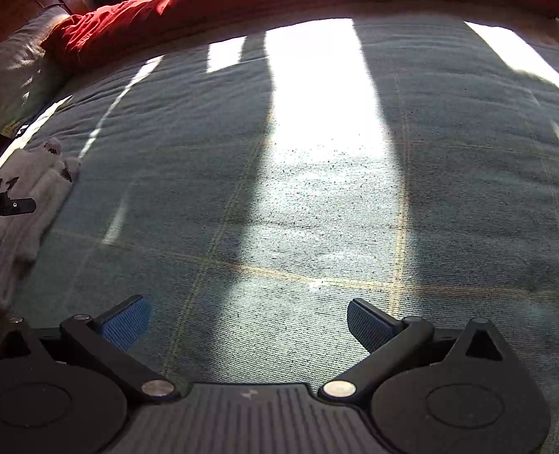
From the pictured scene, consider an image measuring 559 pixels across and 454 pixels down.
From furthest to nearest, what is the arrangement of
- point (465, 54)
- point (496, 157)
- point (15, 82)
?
1. point (15, 82)
2. point (465, 54)
3. point (496, 157)

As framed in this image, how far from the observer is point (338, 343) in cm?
19.8

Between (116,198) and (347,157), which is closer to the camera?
(347,157)

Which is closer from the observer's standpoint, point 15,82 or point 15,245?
point 15,245

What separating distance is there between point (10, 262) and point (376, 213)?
0.45 meters

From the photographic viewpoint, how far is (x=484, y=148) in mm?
255

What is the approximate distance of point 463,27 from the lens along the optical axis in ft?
1.37

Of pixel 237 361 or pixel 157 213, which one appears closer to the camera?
pixel 237 361

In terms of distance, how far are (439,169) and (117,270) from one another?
0.33 meters

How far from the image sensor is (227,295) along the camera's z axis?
0.24 m

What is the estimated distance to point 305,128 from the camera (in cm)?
33.5

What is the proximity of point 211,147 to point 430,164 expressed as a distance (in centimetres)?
24.8

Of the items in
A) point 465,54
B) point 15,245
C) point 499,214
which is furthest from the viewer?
point 465,54

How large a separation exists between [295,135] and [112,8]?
1305 millimetres

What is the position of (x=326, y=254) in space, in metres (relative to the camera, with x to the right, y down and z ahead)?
(0.037, 0.022, 0.241)

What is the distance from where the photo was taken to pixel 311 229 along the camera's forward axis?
10.16 inches

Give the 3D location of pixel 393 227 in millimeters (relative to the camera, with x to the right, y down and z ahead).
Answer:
(93, 0, 239)

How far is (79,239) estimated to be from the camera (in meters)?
0.33

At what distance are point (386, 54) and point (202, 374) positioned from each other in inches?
18.77

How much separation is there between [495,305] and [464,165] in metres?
0.14

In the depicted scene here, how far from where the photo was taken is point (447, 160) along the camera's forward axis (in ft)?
0.85

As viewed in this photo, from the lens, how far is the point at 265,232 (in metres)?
0.27

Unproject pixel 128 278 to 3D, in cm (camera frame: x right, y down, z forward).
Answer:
(-14.8, 5.1, 27.5)
